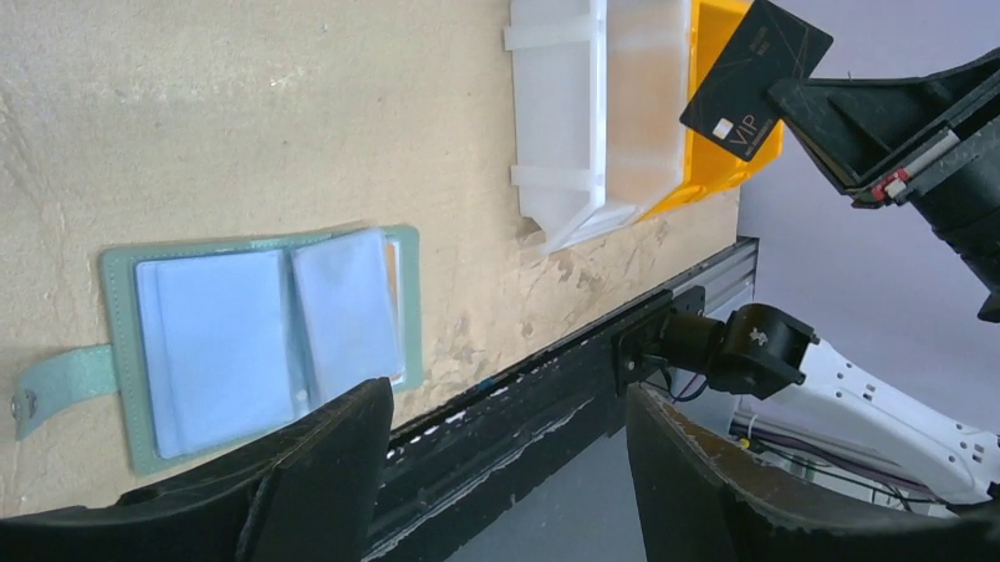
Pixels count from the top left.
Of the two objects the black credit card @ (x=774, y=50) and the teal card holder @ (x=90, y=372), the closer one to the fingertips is the teal card holder.
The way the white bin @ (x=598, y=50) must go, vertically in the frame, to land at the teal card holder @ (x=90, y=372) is down.
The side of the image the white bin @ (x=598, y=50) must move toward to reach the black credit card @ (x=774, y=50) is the right.
